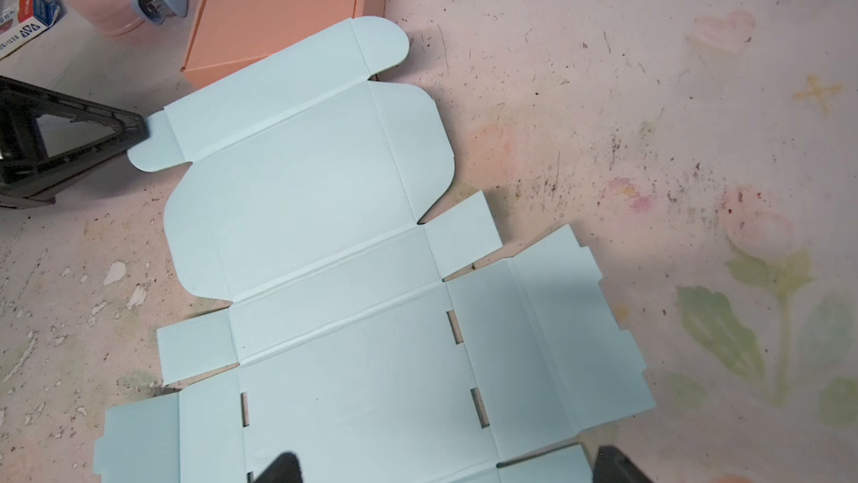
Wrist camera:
### If I jog the gripper right, will it be heading toward the paper box at (x=317, y=150)?
A) No
B) Yes
A

### If the orange box at (x=267, y=5) is your reference, is the paper box at (x=317, y=150) up or down in this image?
A) up
B) down
B

### Judging by the picture, is the gripper right of the orange box at (x=267, y=5) or left of it?
A) left
B) right
B

